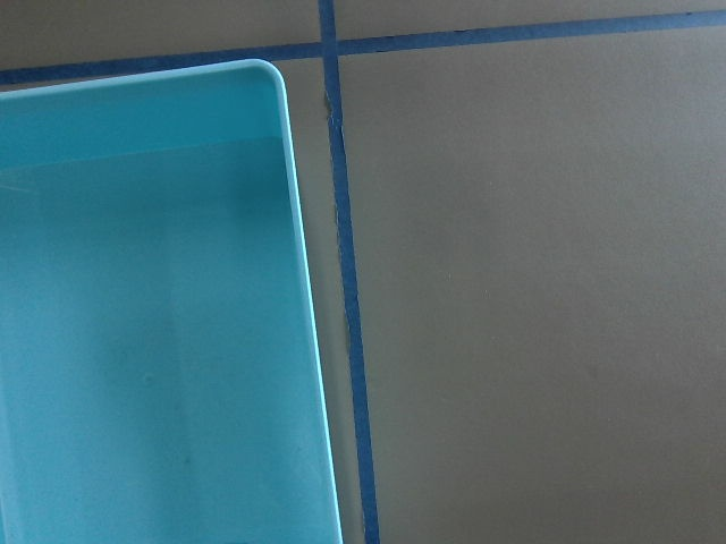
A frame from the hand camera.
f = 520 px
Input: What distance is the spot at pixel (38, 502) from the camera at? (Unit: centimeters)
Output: Roughly 35.2cm.
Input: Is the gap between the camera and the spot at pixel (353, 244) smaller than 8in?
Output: no
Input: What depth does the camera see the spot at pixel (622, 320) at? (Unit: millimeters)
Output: About 361mm from the camera.
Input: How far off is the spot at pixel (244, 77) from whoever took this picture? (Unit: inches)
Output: It's about 10.3in away.
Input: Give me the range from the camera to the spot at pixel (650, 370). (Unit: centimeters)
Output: 36.1cm.
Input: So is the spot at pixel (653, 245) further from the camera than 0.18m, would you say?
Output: yes
